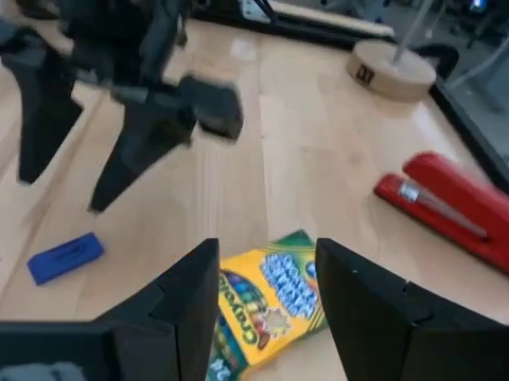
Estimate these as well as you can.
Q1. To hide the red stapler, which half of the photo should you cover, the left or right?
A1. Right.

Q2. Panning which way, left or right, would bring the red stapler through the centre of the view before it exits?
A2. Right.

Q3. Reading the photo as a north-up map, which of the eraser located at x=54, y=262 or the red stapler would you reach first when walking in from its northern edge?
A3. The red stapler.

